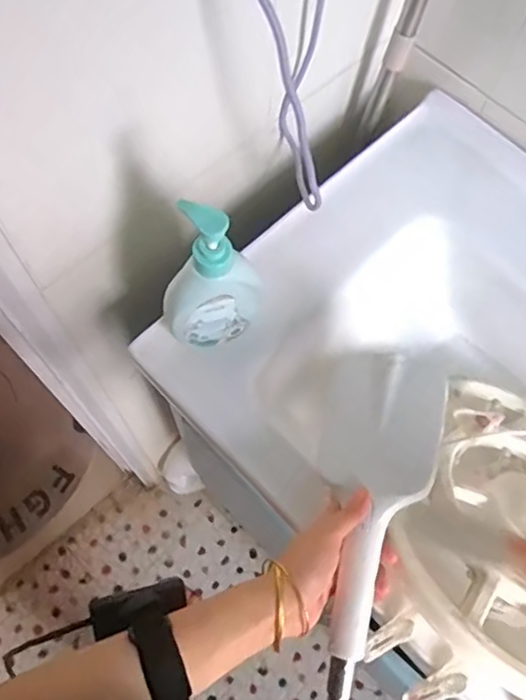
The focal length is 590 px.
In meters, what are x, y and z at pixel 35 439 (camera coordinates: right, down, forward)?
(-0.528, 0.208, 1.364)

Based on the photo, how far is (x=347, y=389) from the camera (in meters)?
0.522

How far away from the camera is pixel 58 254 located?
1.764 ft

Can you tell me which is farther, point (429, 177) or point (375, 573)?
point (429, 177)

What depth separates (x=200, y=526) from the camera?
130.0 cm

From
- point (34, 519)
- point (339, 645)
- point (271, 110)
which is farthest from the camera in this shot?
point (34, 519)

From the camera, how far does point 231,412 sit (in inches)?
23.82

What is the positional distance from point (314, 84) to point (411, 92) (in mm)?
132

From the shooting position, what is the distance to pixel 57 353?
0.635 metres

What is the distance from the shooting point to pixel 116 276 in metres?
0.626

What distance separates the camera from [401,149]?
0.679 meters

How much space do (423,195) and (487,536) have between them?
373mm

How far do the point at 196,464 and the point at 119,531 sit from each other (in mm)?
226

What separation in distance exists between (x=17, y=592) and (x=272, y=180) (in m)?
1.053

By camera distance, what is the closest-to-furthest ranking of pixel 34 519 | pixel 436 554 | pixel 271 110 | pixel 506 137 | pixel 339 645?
pixel 339 645 → pixel 436 554 → pixel 271 110 → pixel 506 137 → pixel 34 519

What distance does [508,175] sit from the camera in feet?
2.247

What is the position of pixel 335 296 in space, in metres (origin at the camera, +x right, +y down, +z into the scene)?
(0.077, -0.057, 0.634)

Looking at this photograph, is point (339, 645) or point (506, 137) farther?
point (506, 137)

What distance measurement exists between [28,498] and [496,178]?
1.147 meters

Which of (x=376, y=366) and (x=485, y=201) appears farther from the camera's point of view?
(x=485, y=201)

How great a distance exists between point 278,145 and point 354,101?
12.8cm

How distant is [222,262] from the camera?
1.496ft

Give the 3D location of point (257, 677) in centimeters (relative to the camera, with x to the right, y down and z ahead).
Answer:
(-1.2, 68.1, 120.2)
